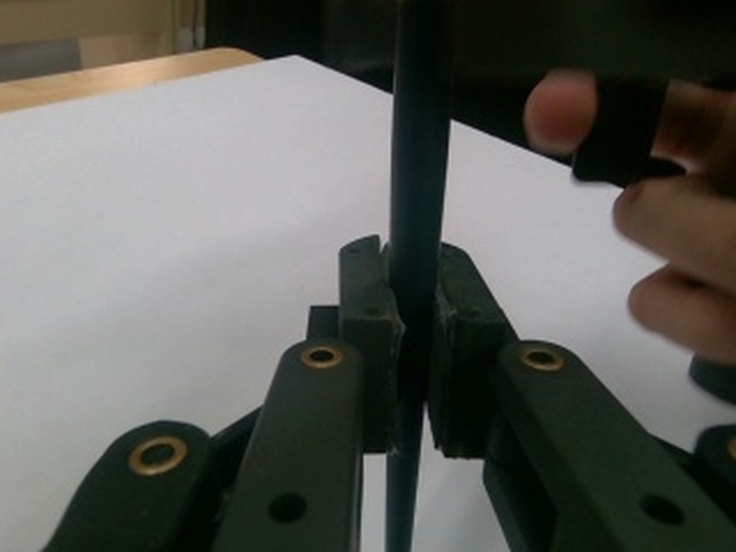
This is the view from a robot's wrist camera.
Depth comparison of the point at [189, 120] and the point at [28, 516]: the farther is the point at [189, 120].
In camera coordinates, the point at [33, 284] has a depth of 0.224 m.
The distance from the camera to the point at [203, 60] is 0.549 m.
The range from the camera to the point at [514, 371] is 0.071 m.
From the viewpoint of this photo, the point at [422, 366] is 0.090 m away.
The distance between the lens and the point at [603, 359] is 0.268 m.
